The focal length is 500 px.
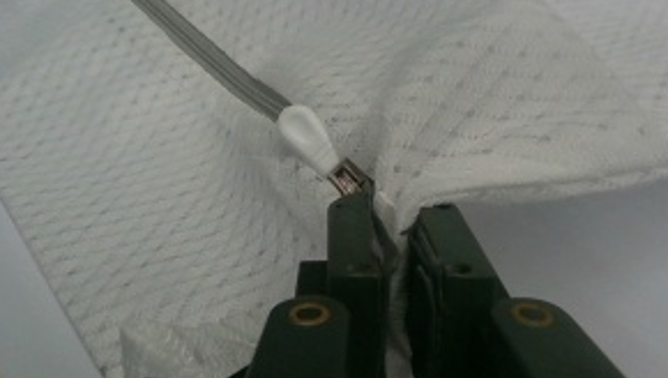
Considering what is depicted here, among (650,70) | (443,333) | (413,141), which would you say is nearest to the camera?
(443,333)

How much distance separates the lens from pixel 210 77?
19.2cm

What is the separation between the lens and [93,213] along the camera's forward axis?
17.0 centimetres

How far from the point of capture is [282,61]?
182mm

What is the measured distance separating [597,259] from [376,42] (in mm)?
99

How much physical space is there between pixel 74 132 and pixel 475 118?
5.73 inches

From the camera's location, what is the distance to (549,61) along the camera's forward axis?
133mm

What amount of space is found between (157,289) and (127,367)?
2.7 centimetres

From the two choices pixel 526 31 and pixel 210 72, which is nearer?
pixel 526 31

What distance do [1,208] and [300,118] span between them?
4.47 inches

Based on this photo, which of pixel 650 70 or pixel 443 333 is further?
pixel 650 70

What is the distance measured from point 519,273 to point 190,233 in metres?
0.11

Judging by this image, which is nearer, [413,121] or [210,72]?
[413,121]

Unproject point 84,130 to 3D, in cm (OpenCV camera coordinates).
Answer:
(-9.3, -2.2, 18.8)

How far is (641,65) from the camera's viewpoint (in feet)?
0.58

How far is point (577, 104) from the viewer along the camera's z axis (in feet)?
0.43

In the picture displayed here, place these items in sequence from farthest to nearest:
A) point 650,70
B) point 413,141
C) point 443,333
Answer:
point 650,70 > point 413,141 > point 443,333

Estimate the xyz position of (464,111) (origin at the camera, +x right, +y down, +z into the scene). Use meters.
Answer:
(0.033, -0.019, 0.126)

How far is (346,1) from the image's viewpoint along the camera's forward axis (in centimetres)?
18.1

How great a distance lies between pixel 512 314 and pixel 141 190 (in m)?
0.14

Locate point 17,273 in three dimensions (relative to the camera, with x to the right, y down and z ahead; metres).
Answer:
(-0.104, 0.028, 0.164)

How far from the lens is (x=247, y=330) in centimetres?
13.4

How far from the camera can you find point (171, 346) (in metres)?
0.13
